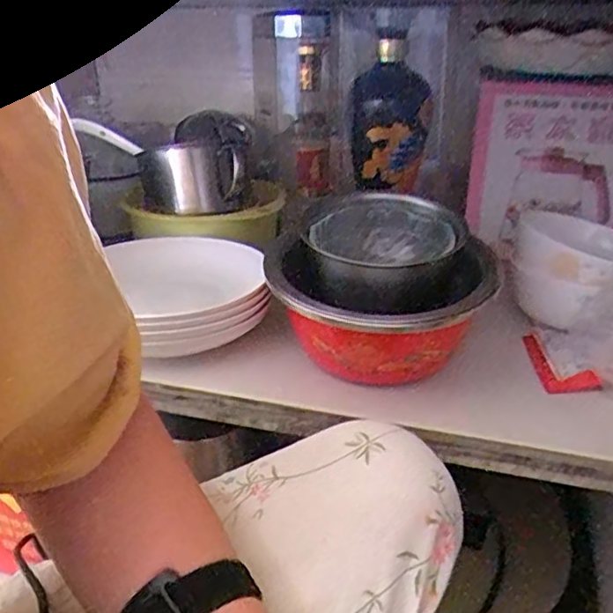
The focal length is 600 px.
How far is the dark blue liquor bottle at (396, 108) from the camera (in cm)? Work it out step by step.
Endpoints: (390, 25), (390, 191)
Physical span ≈ 18.3 cm
Span in pixels = 191 - 25 = 166 px
Distance from the camera = focal length · physical span / span in pixels = 600 · 18.3 / 166 = 66.1 cm
